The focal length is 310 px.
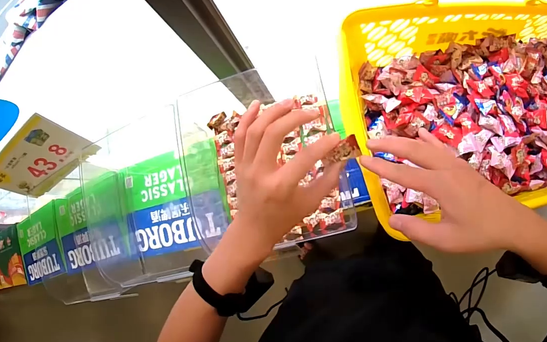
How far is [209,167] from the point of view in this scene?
0.623 metres

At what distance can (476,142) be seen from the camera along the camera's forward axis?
358mm

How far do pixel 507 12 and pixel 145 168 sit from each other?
783 mm

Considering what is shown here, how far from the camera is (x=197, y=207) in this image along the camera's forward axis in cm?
63.6

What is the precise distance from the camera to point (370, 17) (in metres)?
0.364

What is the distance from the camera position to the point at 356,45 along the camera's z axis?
0.416 m

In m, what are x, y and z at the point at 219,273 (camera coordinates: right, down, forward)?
(-0.064, 0.114, 0.330)

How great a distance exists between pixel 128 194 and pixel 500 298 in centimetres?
238.4

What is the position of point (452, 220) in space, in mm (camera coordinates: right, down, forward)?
(146, 40, 219)

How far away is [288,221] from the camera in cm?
30.7

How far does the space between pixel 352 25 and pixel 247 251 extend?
0.316 metres

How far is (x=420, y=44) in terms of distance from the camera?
16.86 inches

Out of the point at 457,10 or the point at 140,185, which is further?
the point at 140,185

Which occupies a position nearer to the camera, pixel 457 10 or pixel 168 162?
pixel 457 10

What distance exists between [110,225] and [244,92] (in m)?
0.466

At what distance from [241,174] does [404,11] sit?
0.302 meters

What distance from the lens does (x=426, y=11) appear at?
347mm

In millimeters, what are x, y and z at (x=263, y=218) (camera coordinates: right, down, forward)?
(-10, 46, 298)

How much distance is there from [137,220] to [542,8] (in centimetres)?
90.8

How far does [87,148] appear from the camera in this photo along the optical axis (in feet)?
1.942
